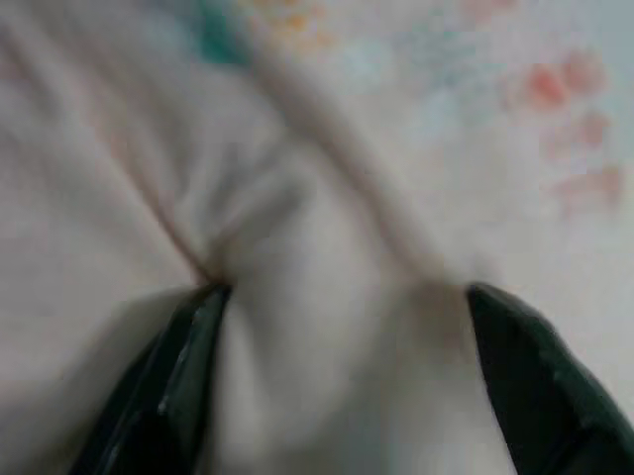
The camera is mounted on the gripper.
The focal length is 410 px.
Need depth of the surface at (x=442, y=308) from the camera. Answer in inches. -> 4.1 in.
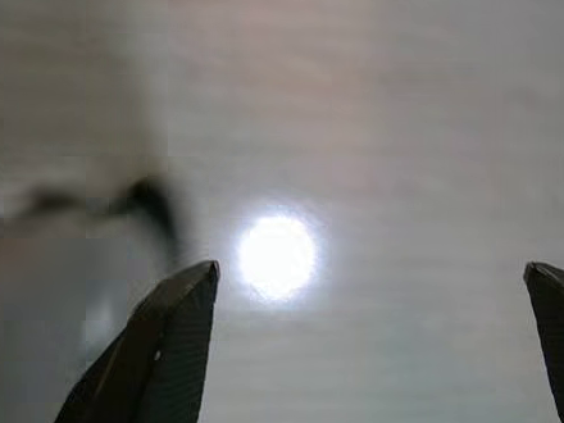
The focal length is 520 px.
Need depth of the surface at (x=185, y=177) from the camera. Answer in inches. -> 22.7 in.
